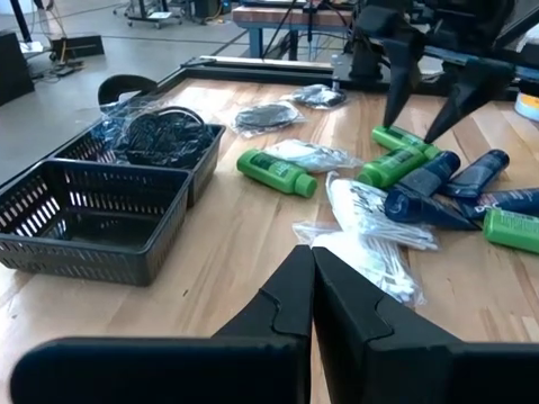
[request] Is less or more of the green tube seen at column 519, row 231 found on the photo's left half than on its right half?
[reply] less
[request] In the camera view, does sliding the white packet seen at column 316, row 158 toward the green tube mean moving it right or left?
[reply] right
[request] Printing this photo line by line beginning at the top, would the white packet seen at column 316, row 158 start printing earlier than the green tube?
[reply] yes
